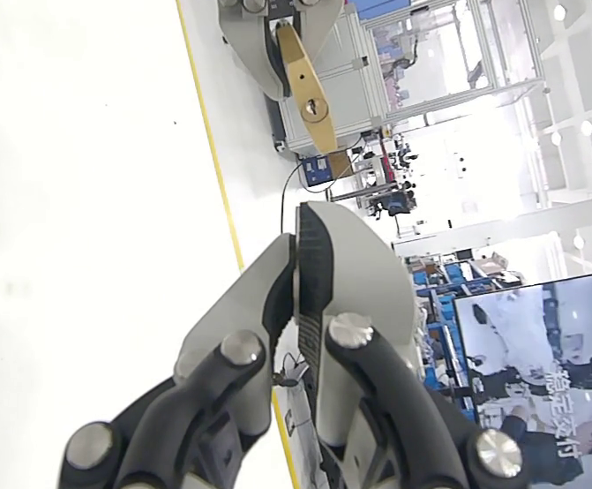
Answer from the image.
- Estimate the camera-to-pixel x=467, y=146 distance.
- 7.24m
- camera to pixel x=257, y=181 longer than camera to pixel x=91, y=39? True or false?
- true
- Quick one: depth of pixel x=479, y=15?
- 2.95m
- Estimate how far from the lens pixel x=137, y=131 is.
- 0.42m
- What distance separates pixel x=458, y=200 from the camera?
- 7.42m
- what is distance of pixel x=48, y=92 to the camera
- 0.32m
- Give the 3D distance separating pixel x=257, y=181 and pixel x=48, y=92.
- 2.59m
